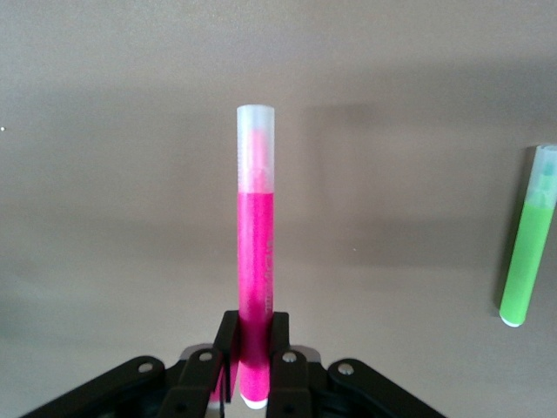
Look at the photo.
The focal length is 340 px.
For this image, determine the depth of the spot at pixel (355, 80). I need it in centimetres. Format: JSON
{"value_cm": 19.3}
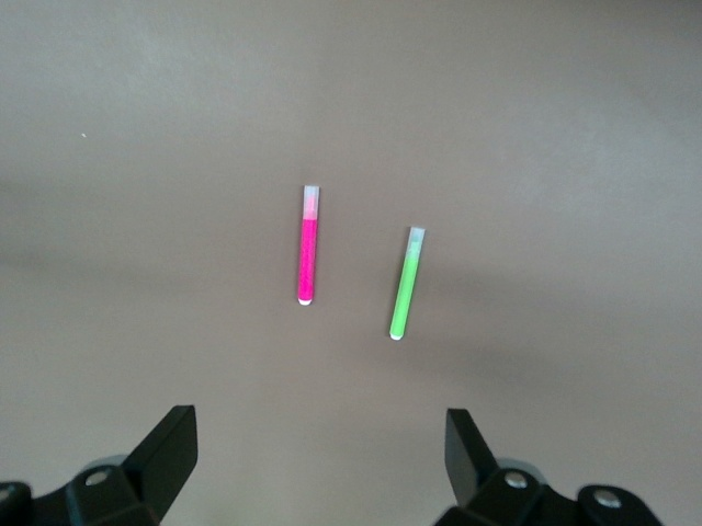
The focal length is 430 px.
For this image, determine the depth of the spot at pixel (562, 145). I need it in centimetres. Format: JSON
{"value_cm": 45.5}
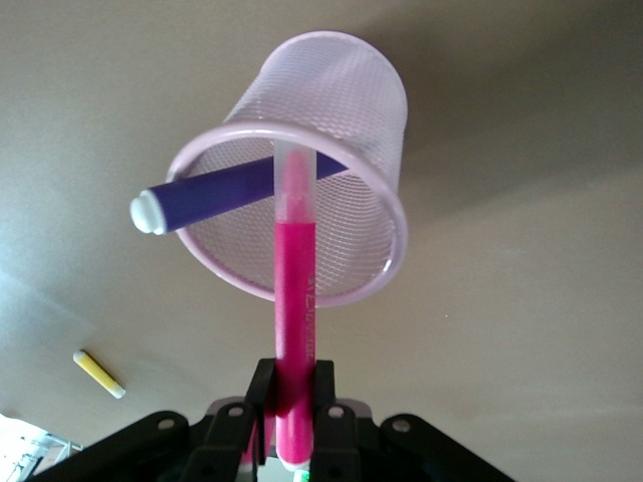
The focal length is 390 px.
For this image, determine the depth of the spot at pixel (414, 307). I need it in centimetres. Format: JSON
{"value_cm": 31.8}
